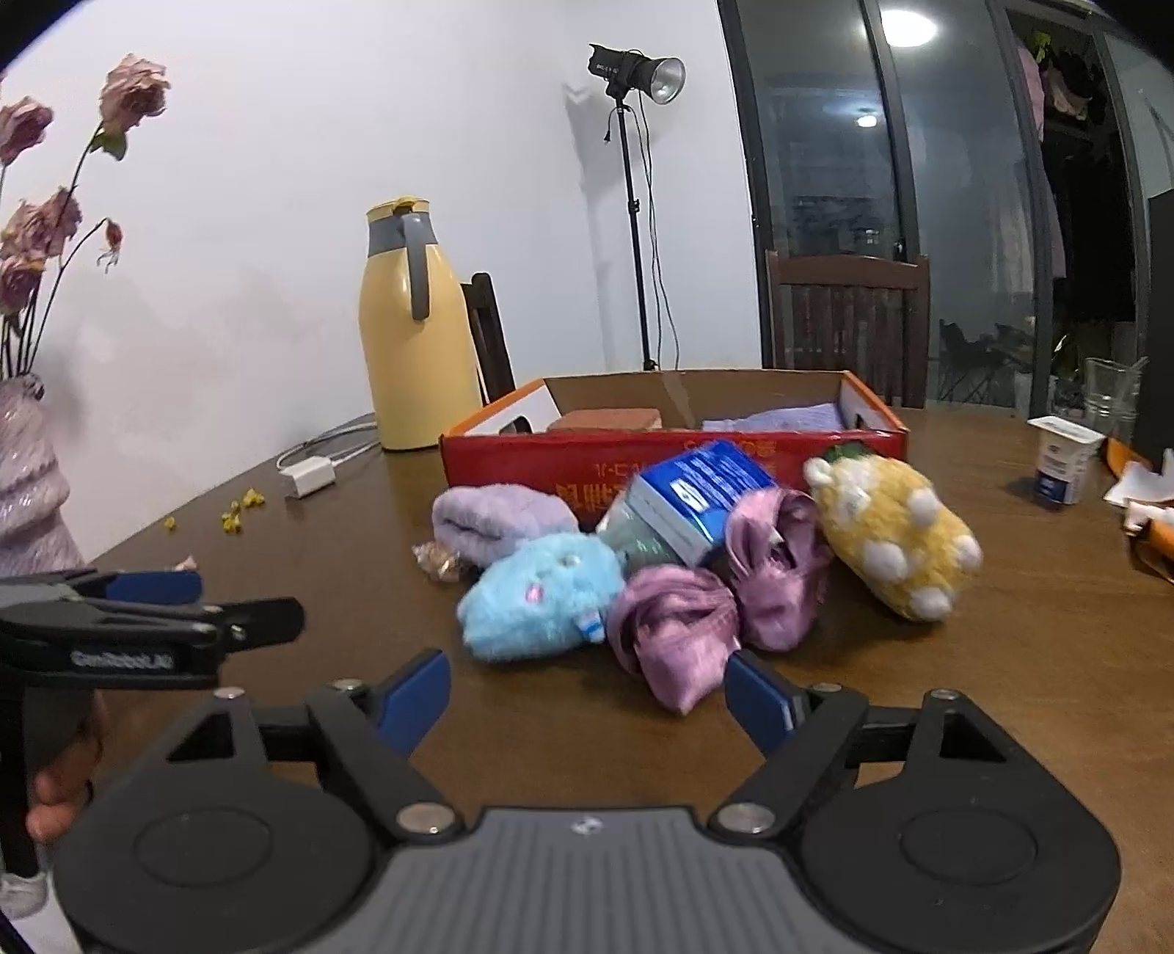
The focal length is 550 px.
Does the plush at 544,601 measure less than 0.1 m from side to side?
Yes
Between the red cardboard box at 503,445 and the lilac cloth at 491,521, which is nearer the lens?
The lilac cloth
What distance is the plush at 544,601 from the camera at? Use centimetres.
About 25.1 cm
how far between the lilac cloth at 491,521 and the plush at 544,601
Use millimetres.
About 90 mm
